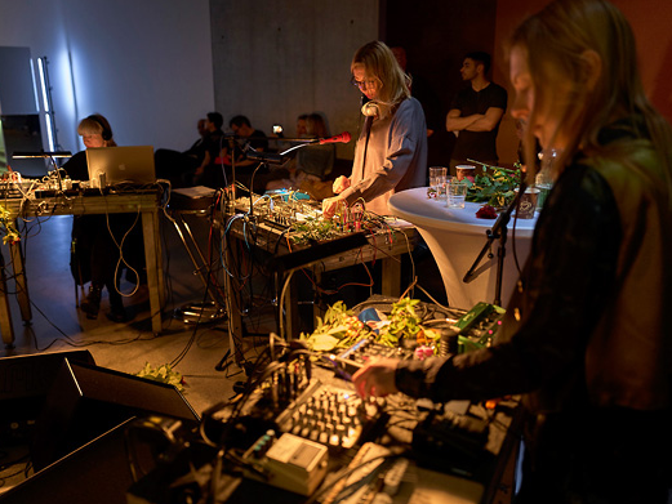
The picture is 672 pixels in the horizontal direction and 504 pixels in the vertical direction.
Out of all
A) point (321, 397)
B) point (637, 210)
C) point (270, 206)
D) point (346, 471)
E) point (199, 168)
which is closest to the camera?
point (637, 210)

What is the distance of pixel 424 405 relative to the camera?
120 cm

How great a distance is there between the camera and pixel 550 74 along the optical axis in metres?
0.92

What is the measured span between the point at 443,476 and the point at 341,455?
0.66 ft

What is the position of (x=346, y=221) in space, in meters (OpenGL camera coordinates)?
(0.05, 0.15, -2.67)

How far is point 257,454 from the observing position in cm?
104

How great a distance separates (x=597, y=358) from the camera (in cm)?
96

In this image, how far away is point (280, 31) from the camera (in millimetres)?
7046

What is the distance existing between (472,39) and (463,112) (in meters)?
1.48

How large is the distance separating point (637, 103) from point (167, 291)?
12.7 ft

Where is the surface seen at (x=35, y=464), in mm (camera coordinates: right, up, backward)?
(-1145, -811, -2116)

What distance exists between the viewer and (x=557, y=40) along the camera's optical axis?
903 millimetres

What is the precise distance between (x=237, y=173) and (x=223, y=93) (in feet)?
5.73

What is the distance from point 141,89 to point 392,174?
7693mm

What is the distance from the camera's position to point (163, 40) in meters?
8.63

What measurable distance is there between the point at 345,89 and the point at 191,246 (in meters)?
2.46

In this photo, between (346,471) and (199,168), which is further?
(199,168)

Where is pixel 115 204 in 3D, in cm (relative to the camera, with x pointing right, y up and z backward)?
(-136, 29, -344)

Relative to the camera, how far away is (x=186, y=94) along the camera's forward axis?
8500mm

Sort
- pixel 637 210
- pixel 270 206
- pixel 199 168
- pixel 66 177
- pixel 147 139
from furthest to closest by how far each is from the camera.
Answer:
1. pixel 147 139
2. pixel 199 168
3. pixel 66 177
4. pixel 270 206
5. pixel 637 210

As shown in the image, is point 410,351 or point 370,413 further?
point 410,351

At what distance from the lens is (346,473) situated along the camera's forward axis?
1.04m

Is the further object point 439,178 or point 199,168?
point 199,168
